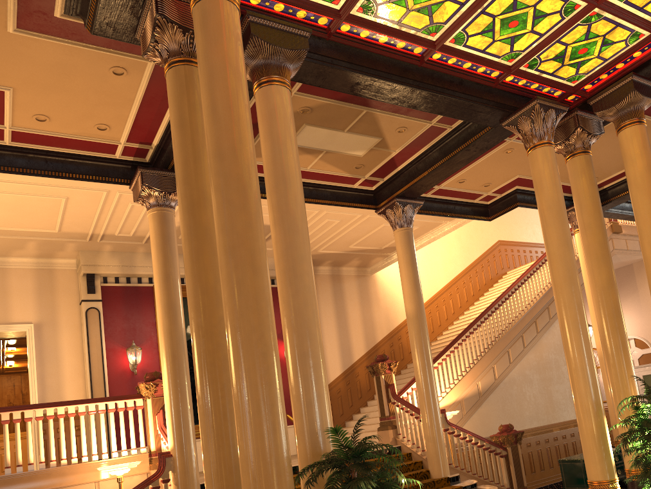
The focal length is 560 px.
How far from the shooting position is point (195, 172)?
16.3 feet

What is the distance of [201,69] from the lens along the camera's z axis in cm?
449

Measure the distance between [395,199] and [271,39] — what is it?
4.90m

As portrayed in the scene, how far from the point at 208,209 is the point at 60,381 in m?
8.38

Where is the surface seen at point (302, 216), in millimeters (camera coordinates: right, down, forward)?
(-217, -245, 5334)

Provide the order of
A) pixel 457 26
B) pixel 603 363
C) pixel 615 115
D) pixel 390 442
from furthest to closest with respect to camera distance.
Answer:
pixel 603 363, pixel 390 442, pixel 615 115, pixel 457 26

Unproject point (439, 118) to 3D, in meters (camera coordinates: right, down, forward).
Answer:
(1.61, -1.78, 8.35)

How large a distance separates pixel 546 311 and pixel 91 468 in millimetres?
10571

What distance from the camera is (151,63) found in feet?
21.6

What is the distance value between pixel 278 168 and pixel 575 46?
4.22 meters

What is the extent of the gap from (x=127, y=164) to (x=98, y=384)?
515 centimetres

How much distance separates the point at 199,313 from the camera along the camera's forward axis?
460 centimetres

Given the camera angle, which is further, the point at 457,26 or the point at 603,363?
the point at 603,363

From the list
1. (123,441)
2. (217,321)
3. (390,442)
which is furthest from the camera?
(390,442)

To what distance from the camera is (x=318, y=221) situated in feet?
39.4

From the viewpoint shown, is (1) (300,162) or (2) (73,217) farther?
(2) (73,217)

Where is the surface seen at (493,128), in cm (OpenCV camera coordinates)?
(239, -164, 824)

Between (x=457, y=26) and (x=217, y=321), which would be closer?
(x=217, y=321)

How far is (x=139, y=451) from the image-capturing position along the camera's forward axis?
11.3 m

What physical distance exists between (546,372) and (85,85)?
11.1m

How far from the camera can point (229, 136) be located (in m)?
4.26

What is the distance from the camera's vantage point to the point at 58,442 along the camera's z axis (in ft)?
36.0

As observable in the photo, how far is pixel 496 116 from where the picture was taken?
25.9ft
